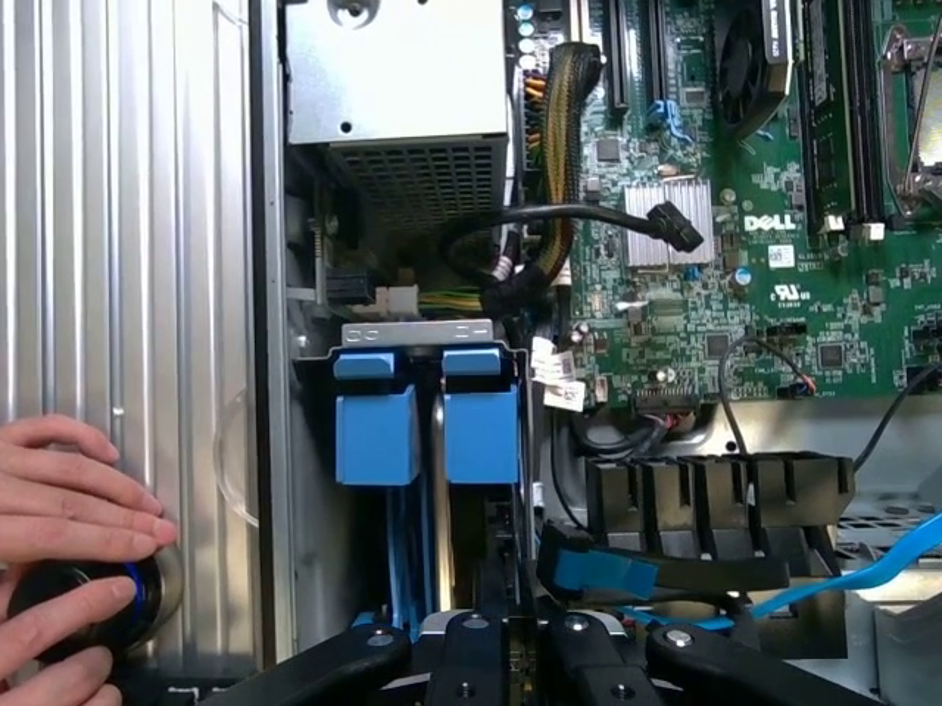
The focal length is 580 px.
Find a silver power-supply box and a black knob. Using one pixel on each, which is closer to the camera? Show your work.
Silver power-supply box: at (398, 80), depth ≈ 16.6 cm
Black knob: at (158, 580), depth ≈ 31.9 cm
Depths: 16.6 < 31.9
Closer: silver power-supply box
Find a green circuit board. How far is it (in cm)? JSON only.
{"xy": [858, 297], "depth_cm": 30.5}
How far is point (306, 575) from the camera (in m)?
0.178
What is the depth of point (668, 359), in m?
0.307
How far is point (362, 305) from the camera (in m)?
0.200
